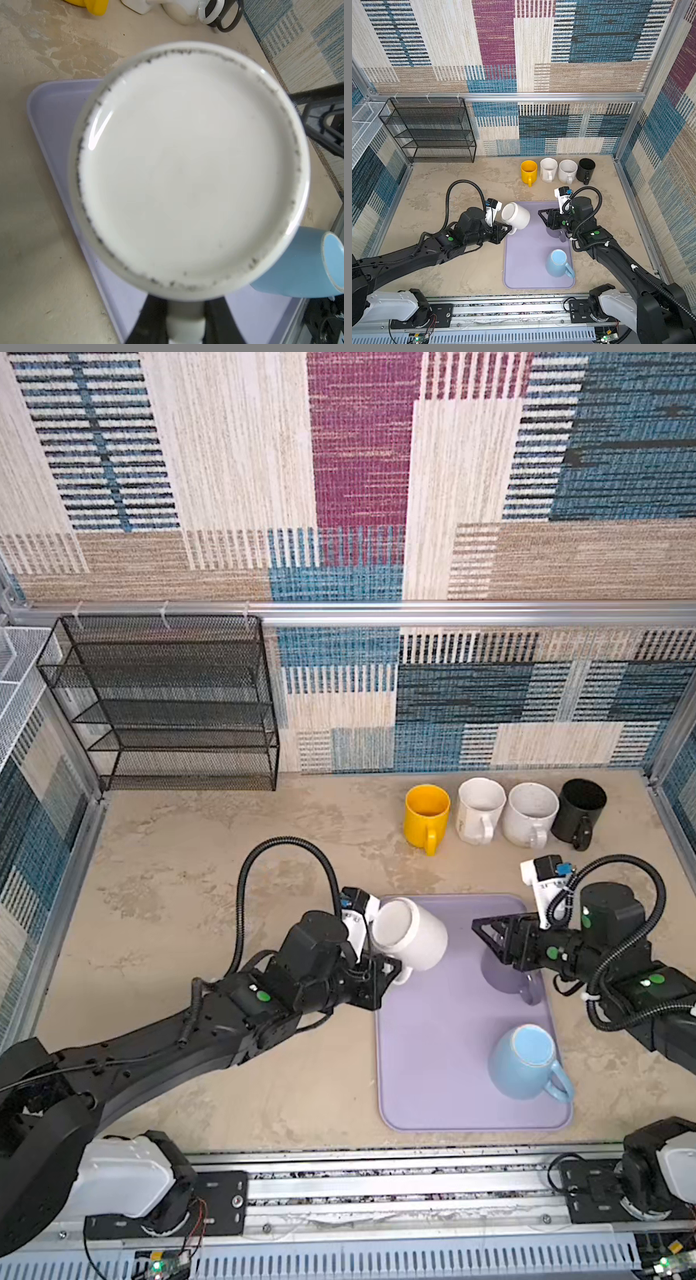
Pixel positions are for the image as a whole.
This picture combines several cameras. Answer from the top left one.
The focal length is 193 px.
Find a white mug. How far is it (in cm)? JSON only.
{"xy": [187, 172], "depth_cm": 6.2}
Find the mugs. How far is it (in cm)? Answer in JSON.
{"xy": [180, 13], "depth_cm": 35.3}
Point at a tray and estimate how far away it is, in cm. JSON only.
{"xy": [49, 98], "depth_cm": 20.6}
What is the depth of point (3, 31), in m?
0.206
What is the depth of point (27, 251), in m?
0.162
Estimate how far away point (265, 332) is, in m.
0.260
